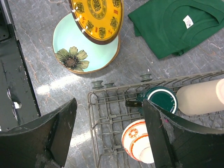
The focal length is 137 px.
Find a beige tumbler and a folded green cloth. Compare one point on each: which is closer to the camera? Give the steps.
Beige tumbler: pixel (201, 98), depth ≈ 30.1 cm
Folded green cloth: pixel (175, 24), depth ≈ 41.7 cm
Comparison: 30.1 < 41.7
Answer: beige tumbler
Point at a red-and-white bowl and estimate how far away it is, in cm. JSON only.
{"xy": [137, 144], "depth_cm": 31.3}
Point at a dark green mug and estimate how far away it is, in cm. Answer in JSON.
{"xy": [161, 100], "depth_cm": 31.4}
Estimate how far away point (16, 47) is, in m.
0.434
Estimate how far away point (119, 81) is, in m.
0.417
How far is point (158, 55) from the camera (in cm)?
41.5
